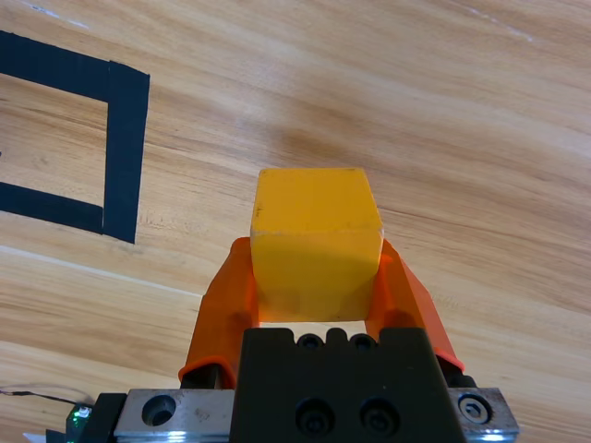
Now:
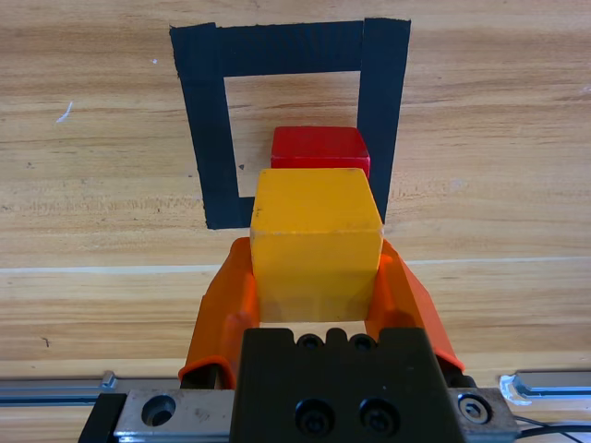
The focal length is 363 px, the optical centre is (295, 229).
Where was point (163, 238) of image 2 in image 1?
out of view
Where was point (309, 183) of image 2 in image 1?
moved
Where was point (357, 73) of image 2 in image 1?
[105, 104]
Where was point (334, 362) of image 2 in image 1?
on the gripper
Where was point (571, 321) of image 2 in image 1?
hidden
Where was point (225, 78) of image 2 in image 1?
out of view
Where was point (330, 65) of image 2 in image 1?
[80, 90]
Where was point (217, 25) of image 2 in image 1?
out of view
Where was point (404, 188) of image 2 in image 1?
[150, 217]
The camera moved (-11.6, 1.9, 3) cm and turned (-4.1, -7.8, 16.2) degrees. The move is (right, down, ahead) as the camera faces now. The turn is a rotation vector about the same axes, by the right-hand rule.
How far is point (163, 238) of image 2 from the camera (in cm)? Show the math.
In image 1: out of view, so can't triangulate
Depth by eye ≈ 21.4 cm
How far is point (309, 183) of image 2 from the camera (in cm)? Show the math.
In image 1: it moved, so can't triangulate
Depth by eye ≈ 12.8 cm
